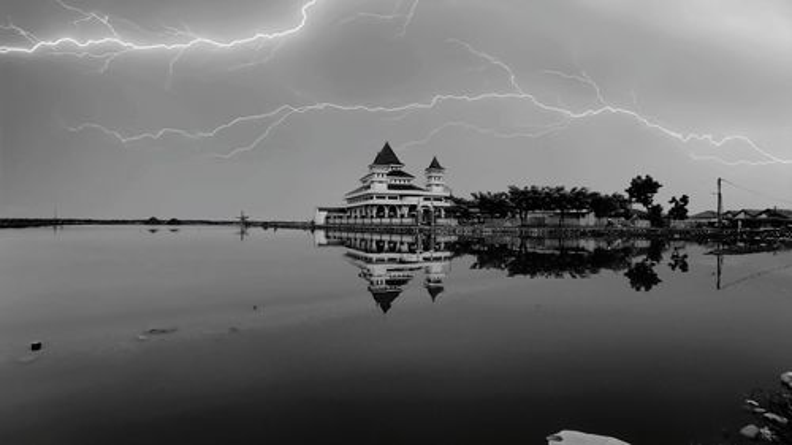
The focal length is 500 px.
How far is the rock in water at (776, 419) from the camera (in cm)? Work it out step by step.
Edge pixels: (764, 414), (788, 422)
True span ~ 35.4 cm
Span in pixels = sqrt((788 - 764)**2 + (422 - 414)**2) = 25 px
Distance from the camera = focal length * true span / span in pixels = 500 * 35.4 / 25 = 708.0 cm
